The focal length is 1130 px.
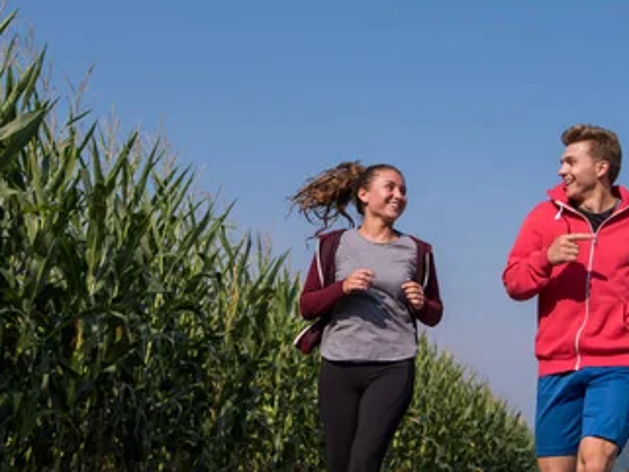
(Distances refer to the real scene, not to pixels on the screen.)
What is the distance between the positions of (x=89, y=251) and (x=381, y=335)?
10.0ft

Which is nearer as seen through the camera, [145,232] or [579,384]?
[579,384]

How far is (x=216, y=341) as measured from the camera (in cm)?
990

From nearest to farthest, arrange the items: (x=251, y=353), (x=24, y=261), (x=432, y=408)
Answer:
(x=24, y=261)
(x=251, y=353)
(x=432, y=408)

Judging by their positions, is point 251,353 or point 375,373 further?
point 251,353

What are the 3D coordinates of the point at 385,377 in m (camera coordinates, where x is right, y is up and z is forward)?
(0.33, -0.66, 5.31)

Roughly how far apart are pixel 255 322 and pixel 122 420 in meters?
2.64

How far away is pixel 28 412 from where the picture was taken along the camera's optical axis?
6.65 m

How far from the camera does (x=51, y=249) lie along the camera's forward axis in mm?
6979

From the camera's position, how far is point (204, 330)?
9.48m

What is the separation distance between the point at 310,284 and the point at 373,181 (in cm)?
61

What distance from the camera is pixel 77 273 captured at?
7250 millimetres

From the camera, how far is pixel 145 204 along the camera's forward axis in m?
8.64

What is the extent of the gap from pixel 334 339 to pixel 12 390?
2.25 meters

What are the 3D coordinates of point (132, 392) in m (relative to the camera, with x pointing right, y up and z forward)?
(-1.31, -1.13, 8.13)

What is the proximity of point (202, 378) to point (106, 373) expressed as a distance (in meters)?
1.77

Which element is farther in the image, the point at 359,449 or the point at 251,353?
the point at 251,353

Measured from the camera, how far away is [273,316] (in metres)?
12.2

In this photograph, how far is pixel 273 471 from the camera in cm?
1139

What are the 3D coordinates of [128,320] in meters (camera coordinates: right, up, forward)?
(-1.29, -0.58, 7.82)

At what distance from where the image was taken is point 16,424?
683 cm

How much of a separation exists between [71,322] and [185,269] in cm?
234

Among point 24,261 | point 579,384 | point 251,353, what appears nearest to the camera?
point 579,384
